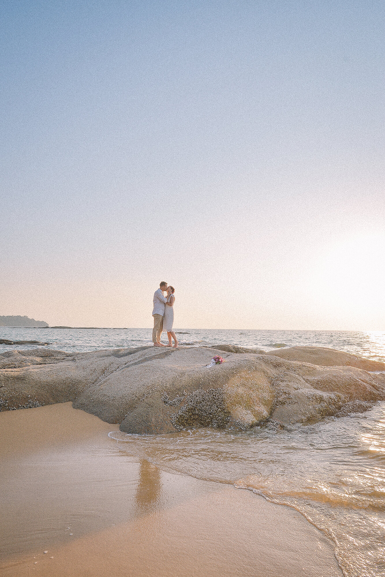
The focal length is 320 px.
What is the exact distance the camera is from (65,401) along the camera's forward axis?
535 cm

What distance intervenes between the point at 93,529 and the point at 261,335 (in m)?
57.0

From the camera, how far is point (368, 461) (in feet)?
10.9

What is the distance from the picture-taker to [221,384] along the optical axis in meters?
4.78

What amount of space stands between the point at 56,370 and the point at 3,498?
3.72 m

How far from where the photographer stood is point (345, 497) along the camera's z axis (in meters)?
2.54

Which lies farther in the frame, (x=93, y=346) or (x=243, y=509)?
(x=93, y=346)

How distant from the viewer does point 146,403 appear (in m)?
4.48

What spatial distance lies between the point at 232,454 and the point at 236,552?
5.10ft

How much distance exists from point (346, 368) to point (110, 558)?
239 inches

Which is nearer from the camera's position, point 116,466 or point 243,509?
point 243,509

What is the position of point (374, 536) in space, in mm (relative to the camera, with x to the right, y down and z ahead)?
(1177, 1607, 2084)

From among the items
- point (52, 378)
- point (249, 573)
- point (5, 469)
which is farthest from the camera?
point (52, 378)

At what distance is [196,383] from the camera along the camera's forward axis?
482cm

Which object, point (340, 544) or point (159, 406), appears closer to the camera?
point (340, 544)

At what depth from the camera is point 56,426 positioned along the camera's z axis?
14.0ft

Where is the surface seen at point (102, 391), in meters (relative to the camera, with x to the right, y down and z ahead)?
(-1.44, 1.66, 5.16)

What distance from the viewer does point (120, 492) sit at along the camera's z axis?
2.55m

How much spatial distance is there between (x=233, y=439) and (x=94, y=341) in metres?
23.7

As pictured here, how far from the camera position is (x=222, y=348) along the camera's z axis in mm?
9109

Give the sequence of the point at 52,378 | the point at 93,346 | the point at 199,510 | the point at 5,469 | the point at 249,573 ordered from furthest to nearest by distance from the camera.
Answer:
the point at 93,346 → the point at 52,378 → the point at 5,469 → the point at 199,510 → the point at 249,573

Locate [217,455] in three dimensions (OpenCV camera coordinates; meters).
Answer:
(0.26, 1.75, 3.36)

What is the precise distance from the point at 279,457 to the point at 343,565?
152cm
